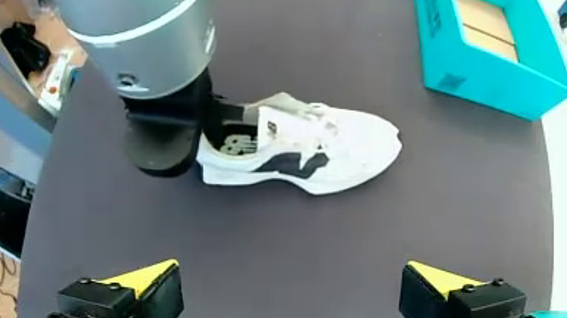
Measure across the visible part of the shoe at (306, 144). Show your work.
Real size ≈ 23.7 cm
Opposite edges: (224, 136), (397, 154)
Apparent size = √((397 - 224)² + (154 - 136)²) = 174 px
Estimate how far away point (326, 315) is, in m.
0.386
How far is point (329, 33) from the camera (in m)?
0.548
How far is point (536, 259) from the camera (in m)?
0.436
